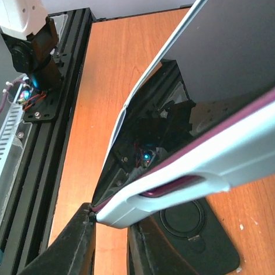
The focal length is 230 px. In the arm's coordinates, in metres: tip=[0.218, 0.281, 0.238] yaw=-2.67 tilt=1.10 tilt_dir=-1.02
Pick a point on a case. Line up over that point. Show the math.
Case: at (205, 164)
Spot straight below the gripper: (114, 211)
Error right in the picture ≈ 0.025 m
Error up in the picture ≈ -0.010 m (measured parallel to the ground, though from here the point appears above the landing spot)
Picture right, in the arm's axes = (cos(yaw), sin(yaw)) = (cos(-2.67), sin(-2.67)) = (-0.891, -0.454)
Picture up, in the arm's axes = (-sin(yaw), cos(yaw)) = (0.454, -0.891)
Move = error right × picture right + error up × picture up = 0.025 × (-0.891, -0.454) + (-0.010) × (0.454, -0.891) = (-0.027, -0.002) m
Goal = tip + move = (0.218, 0.281) + (-0.027, -0.002) = (0.191, 0.279) m
Distance to move = √((-0.027)² + (-0.002)²) = 0.027 m
Lined up before the move (within 0.02 m)? 0.027 ≥ 0.02, so no
